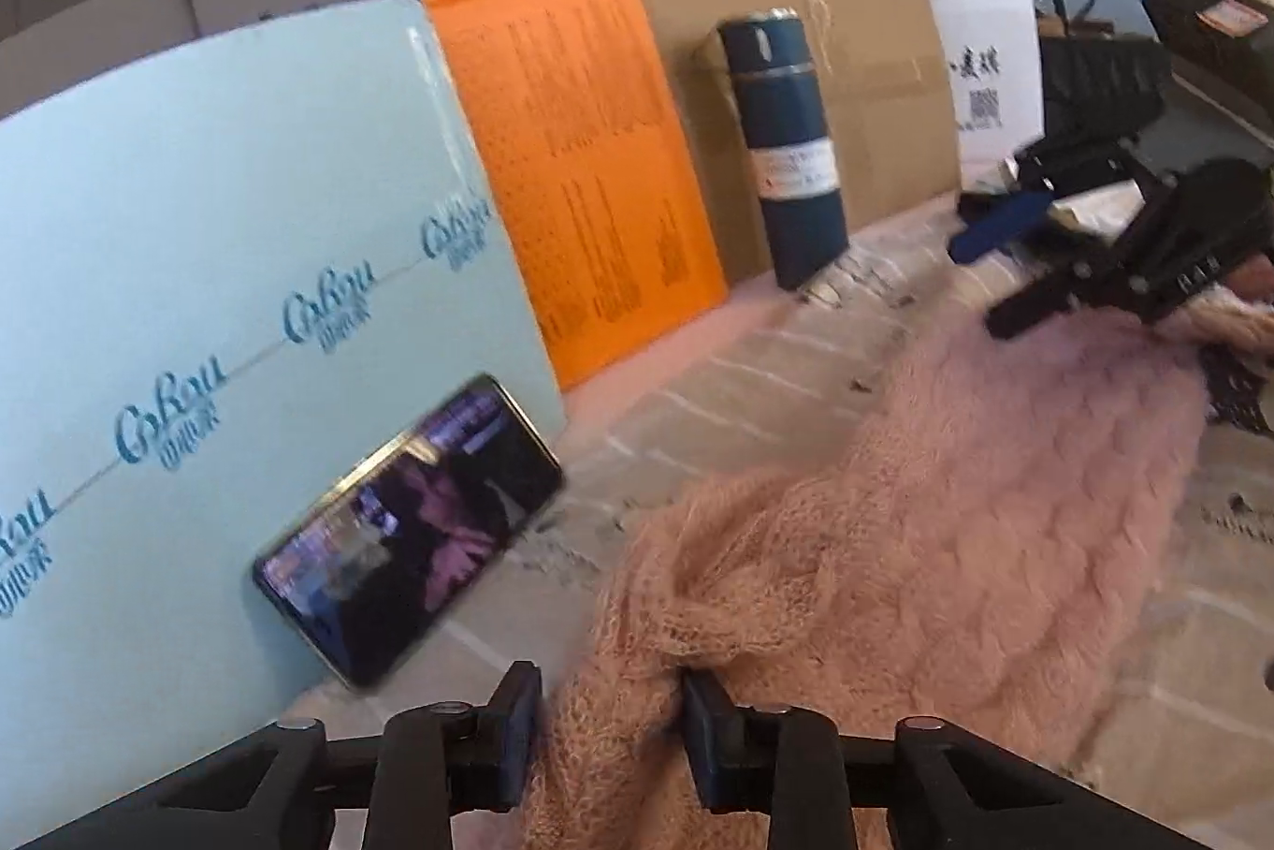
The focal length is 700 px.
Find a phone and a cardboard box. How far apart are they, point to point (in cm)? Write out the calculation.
Phone: pixel (420, 520), depth ≈ 31.2 cm
Cardboard box: pixel (867, 13), depth ≈ 53.4 cm
Gap in the image plane ≈ 60.3 cm
Depth gap = 53.4 − 31.2 = 22.2 cm
Total distance = √(gap in the image plane² + depth gap²) = √(60.3² + 22.2²) = 64.3 cm
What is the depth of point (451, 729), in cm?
10.1
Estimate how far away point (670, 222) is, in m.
0.491
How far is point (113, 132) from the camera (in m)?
0.184
